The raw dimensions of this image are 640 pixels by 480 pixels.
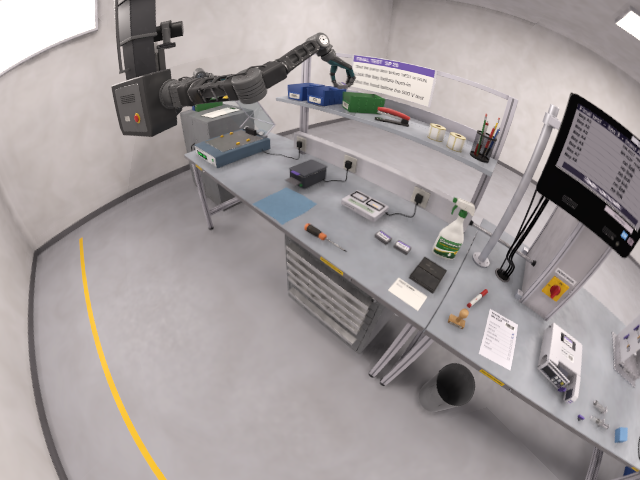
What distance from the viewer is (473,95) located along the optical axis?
3.77 m

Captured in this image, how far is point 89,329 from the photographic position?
1195 mm

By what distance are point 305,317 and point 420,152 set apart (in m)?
3.53

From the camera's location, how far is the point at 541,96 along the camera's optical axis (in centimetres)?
273.5

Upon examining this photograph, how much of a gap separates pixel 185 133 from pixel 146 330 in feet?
6.24

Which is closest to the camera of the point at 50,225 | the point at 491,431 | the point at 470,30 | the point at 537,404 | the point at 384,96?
the point at 537,404

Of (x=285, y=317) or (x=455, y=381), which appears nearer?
(x=455, y=381)

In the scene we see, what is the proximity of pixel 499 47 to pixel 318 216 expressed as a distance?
5.25 metres

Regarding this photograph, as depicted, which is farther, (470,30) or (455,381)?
(470,30)

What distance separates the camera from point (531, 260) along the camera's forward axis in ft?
2.64

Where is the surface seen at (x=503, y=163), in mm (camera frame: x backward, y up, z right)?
(-4018, 1604, 3849)

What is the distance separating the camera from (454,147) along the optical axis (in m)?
0.76

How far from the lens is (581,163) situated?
371mm

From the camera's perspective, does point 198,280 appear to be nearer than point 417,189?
No

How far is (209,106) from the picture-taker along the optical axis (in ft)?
6.63

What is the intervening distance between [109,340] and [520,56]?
22.408ft

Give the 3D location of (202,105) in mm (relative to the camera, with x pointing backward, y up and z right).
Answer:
(-1957, 1298, -1134)

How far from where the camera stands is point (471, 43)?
3.14 m

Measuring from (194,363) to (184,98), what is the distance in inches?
54.10

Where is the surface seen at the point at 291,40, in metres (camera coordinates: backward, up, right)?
(-2.855, 2.998, -0.428)

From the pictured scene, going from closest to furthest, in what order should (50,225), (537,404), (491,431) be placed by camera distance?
(537,404), (491,431), (50,225)

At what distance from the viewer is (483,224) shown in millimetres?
1147

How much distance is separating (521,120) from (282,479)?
235.23 inches
